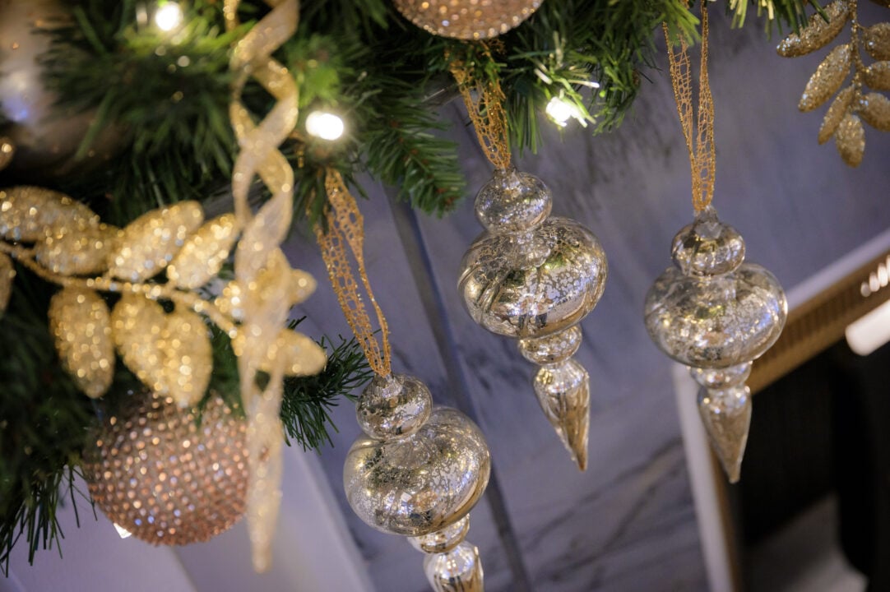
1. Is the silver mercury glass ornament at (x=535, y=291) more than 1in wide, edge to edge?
Yes
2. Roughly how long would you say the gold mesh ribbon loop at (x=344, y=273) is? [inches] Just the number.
3.9
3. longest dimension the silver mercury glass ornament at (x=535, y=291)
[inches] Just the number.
5.9
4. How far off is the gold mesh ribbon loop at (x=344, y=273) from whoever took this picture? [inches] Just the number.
20.1
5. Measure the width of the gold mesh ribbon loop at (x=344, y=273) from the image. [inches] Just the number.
0.7
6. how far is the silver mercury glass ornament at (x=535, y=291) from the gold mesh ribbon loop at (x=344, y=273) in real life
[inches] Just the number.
3.6
